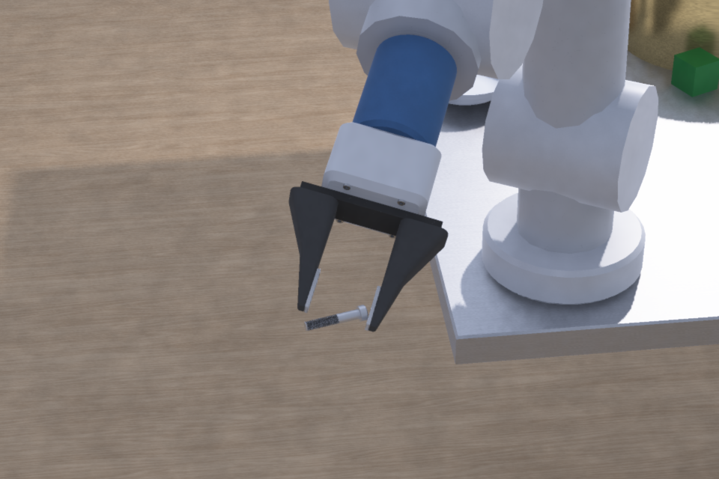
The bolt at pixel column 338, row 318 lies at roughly 85 cm from the camera.
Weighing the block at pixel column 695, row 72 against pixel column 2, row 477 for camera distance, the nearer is the block at pixel column 695, row 72.
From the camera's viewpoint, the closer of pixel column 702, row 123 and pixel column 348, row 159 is pixel column 348, row 159.
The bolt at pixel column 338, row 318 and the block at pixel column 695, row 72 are 79 cm apart.
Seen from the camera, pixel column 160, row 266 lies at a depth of 254 cm.
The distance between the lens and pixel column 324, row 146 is 287 cm.
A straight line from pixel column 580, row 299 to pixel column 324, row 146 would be 167 cm long.
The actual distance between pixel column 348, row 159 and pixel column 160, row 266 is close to 169 cm.
